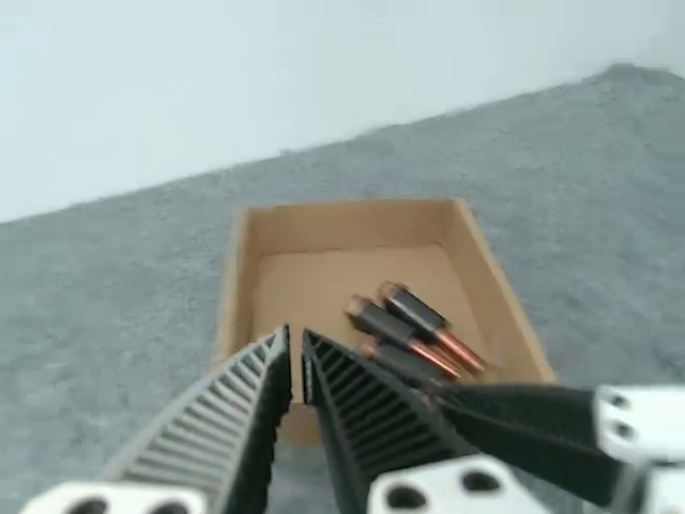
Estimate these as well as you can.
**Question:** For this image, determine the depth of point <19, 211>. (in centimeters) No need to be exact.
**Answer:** 37

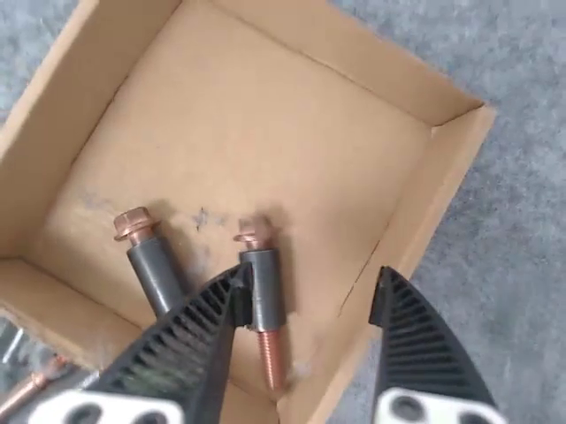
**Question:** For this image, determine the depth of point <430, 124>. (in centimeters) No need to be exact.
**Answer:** 20

